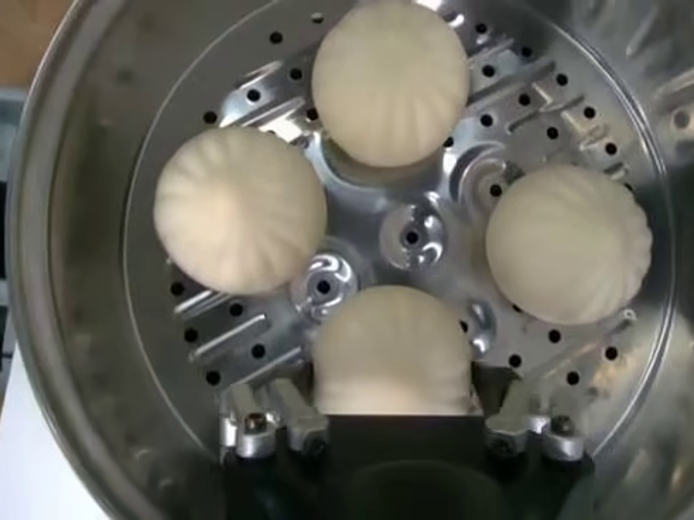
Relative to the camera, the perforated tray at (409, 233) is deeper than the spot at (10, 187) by 2.8 inches.
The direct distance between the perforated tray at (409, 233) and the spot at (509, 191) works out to 2.1 inches.
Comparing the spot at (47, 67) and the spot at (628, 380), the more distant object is the spot at (628, 380).
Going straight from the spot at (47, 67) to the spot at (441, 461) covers 7.4 inches.
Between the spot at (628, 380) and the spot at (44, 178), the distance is 10.7 inches.
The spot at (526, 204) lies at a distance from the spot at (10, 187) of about 7.9 inches.
